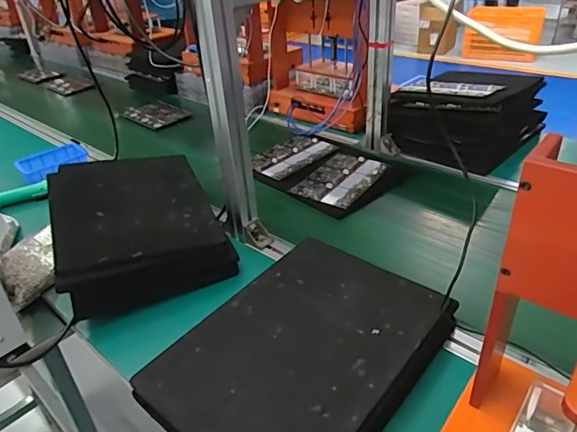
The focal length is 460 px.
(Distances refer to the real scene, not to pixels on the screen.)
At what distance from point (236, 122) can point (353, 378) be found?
430 millimetres

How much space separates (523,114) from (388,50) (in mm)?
369

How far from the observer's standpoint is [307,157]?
44.27 inches

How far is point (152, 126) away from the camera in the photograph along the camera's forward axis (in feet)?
4.668

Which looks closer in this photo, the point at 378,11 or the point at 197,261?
the point at 197,261

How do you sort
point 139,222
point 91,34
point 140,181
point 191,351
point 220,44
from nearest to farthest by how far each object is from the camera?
point 191,351 → point 220,44 → point 139,222 → point 140,181 → point 91,34

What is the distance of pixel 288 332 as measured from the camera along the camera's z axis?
1.926ft

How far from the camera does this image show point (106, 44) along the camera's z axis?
2.150 m

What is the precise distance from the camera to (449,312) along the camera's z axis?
23.97 inches

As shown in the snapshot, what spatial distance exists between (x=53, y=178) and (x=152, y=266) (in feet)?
1.228

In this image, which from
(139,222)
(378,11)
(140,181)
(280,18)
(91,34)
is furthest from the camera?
(91,34)

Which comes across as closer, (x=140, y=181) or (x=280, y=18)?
(x=140, y=181)

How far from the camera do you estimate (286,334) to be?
23.04 inches

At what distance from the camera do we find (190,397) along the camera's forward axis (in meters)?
0.520

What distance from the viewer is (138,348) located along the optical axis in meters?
0.691

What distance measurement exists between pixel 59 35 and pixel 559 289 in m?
2.443

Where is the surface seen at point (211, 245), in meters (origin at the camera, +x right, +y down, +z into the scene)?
(-0.122, 0.046, 0.721)

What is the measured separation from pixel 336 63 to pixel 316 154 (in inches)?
14.01

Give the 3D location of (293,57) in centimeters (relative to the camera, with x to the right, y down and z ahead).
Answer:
(1.8, -54.0, 155.0)

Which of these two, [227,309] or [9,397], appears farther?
[9,397]

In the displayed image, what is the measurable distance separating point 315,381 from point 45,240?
0.564 meters

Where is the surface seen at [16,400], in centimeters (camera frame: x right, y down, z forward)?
(-76.0, 51.7, 129.0)

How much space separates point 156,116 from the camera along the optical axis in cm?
150.6
